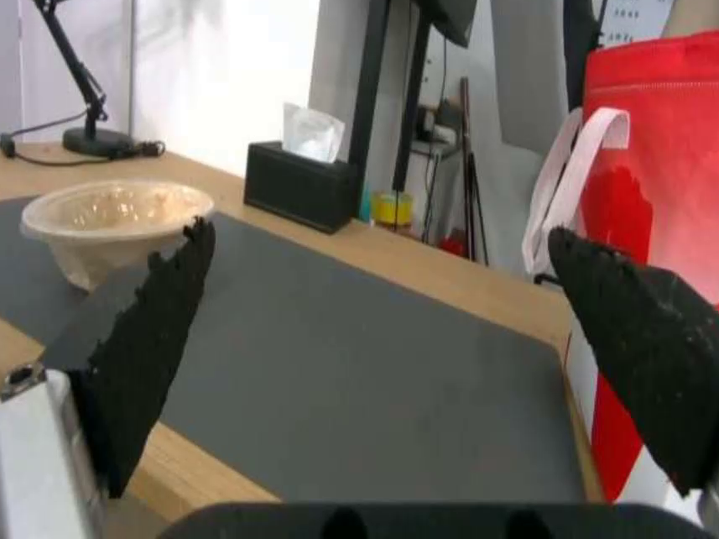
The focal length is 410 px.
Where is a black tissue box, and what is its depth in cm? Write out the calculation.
Pixel: (308, 191)
Edges: (246, 169), (355, 204)
Size in the image = √((355 - 246)² + (204 - 169)²) = 114 px
Actual size ≈ 23.3 cm
Distance = focal length · actual size / size in the image = 410 · 23.3 / 114 = 83.8 cm
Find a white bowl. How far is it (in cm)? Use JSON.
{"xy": [154, 210], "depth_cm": 56.0}
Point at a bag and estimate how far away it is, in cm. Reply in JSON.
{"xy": [666, 200], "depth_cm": 28.8}
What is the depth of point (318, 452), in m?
0.347
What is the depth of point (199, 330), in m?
0.453
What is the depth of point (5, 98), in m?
1.285
